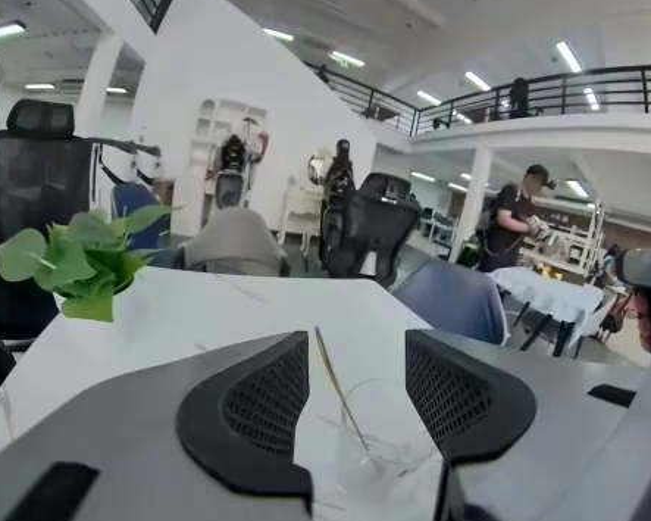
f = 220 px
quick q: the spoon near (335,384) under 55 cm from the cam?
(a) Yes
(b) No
a
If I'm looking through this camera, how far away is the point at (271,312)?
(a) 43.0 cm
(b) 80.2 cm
a
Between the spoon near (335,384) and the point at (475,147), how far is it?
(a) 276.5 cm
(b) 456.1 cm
b
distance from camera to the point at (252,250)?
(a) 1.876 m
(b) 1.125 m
b
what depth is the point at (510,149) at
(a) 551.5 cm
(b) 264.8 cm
b
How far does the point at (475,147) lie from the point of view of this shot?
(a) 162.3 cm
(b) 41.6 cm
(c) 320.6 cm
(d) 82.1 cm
c
